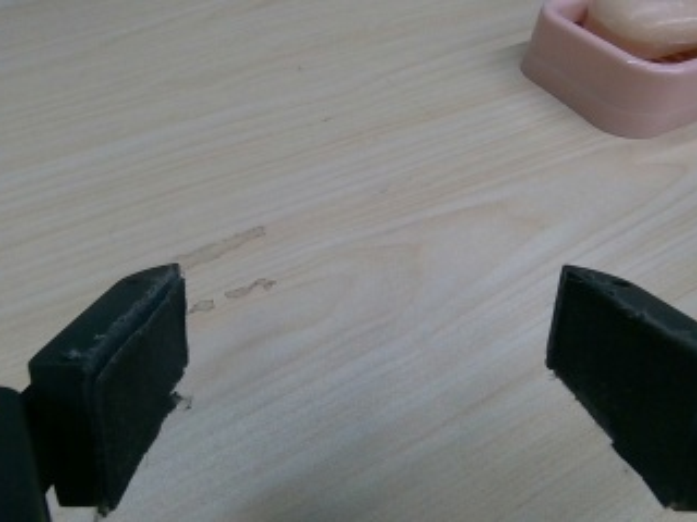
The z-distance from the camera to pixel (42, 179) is 0.22 metres.
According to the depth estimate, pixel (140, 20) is 0.31 metres from the camera.
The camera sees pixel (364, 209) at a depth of 0.20 metres.
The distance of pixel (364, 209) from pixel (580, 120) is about 0.13 metres.
